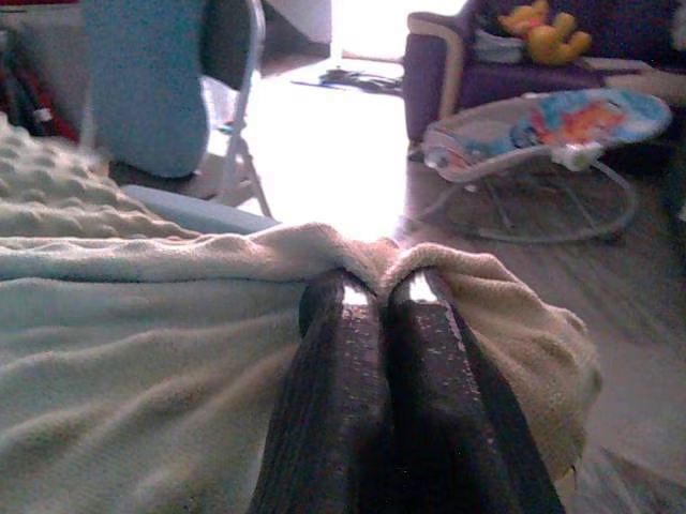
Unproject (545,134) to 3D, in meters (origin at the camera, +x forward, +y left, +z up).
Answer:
(1.257, -0.583, 0.346)

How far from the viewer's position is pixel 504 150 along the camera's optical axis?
1276 mm

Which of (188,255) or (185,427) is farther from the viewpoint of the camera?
(188,255)

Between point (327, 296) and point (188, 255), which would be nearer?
point (327, 296)

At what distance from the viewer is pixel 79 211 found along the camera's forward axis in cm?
18.4

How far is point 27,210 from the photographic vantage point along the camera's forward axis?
170mm

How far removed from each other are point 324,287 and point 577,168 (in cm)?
114.2

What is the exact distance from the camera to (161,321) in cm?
10.8

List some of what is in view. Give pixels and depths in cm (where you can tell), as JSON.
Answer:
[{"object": "yellow soft toy", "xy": [545, 29], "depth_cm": 138.6}, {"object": "baby bouncer", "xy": [547, 122], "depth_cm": 127.5}, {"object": "purple armchair", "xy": [450, 59]}]

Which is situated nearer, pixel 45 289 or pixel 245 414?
pixel 245 414

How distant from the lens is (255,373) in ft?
0.31

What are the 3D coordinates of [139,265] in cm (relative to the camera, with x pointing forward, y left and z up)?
(11.6, 5.5, -0.3)

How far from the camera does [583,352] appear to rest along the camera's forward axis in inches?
4.49

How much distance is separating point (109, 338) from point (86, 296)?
0.64 inches

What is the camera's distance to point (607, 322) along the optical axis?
992 mm

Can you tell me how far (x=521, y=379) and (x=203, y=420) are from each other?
0.222 feet

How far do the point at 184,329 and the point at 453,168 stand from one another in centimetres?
114.8

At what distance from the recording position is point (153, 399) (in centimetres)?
8.5
